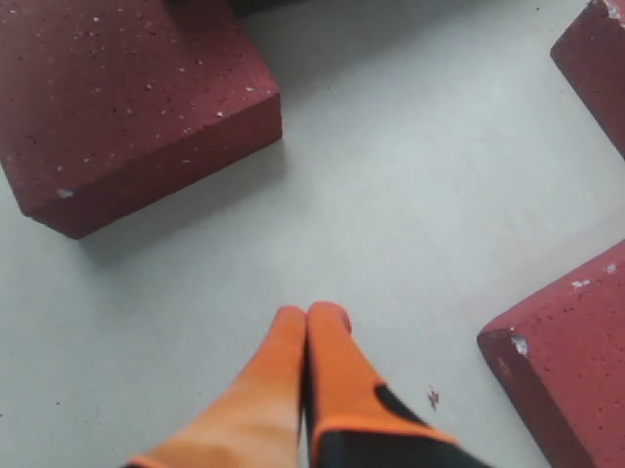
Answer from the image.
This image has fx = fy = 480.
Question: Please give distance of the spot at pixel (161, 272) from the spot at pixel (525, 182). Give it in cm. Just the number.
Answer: 19.4

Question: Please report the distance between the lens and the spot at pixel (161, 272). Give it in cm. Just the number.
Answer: 24.1

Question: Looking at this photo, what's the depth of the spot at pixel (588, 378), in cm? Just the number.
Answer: 18.5

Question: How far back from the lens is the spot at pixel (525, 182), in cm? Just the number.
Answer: 25.6

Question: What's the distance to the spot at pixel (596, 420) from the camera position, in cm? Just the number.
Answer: 18.1

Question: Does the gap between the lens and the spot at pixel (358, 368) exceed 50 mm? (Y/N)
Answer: Y

